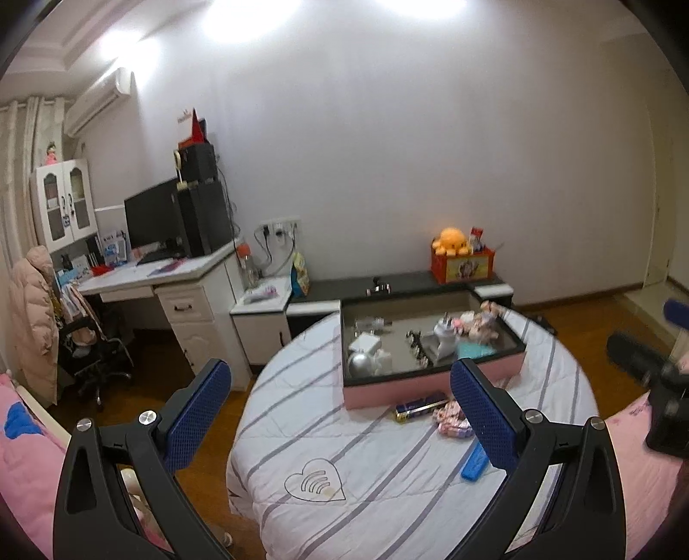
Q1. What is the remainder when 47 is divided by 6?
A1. It's 5.

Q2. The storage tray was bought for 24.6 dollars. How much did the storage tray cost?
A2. The storage tray cost 24.6 dollars.

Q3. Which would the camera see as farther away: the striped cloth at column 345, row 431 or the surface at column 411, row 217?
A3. The surface at column 411, row 217

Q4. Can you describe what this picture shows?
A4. A two-jawed gripper with blue pads reaches toward a pink-sided tray of small items on a striped white cover, in a room with a desk, a computer monitor and a wall-mounted air conditioner.

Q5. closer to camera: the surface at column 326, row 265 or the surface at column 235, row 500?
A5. The surface at column 235, row 500

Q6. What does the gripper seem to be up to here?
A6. It seems to be getting ready to pick up or tidy the small items in and around the tray.

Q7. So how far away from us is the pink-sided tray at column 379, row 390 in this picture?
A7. About 32.8 cm

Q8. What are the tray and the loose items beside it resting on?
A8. They are resting on a white quilted cover with grey stripes.

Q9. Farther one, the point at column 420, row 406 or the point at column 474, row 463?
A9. The point at column 420, row 406

